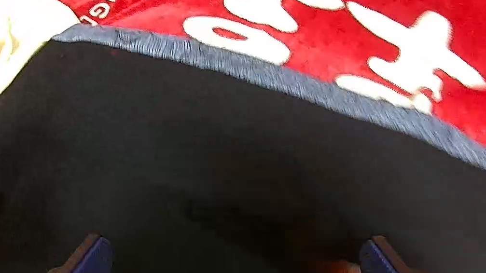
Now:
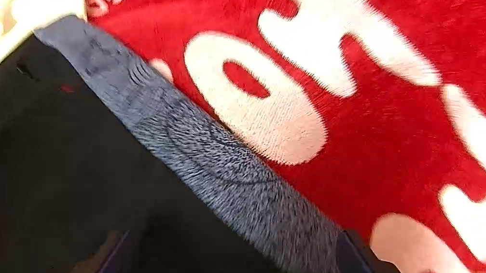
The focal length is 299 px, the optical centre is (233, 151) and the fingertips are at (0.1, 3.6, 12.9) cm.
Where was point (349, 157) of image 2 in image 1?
[306, 56]
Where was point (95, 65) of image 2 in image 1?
[128, 39]
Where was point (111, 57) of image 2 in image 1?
[137, 34]
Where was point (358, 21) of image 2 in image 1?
out of view
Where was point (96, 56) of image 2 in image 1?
[126, 35]
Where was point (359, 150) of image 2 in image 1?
[310, 52]
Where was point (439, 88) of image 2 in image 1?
[344, 6]
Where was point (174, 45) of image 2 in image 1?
[173, 26]
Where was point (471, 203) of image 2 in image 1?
[389, 63]
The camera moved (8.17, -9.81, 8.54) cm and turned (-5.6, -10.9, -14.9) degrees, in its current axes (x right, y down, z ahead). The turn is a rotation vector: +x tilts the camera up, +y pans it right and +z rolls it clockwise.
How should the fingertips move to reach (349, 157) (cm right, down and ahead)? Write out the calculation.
Same point in image 1: (306, 56)
Lens distortion: too large to triangulate
Depth: about 17.1 cm
Right of the camera: about 7.0 cm
Down from the camera: about 0.4 cm
From the fingertips = (right, down, depth) - fingertips = (7.0, 0.4, 17.1) - (0.1, 3.6, 12.9) = (6.9, -3.2, 4.2) cm
Would closing now pinch that exact spot? no
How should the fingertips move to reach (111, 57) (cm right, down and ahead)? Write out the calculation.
Same point in image 1: (137, 34)
Lens distortion: large, but it has little effect on this depth
Corrected for the turn = (137, 34) rotated by (5.6, 10.9, 14.9) degrees = (230, -10)
Parallax in x = 230 - 111 = 119 px
Pixels from centre = 230 - 233 = -3 px
Depth = (focal length * move right - pixels from centre * move ahead) / parallax = (299 * 8.17 - (-3) * 8.54) / 119 = (2442.83 - (-25.62)) / 119 = 2468.45 / 119 = 20.7 cm
Right of the camera: about -9.4 cm
Down from the camera: about -7.2 cm
From the fingertips = (right, down, depth) - fingertips = (-9.4, -7.2, 20.7) - (0.1, 3.6, 12.9) = (-9.5, -10.8, 7.8) cm
Would closing now pinch that exact spot? no
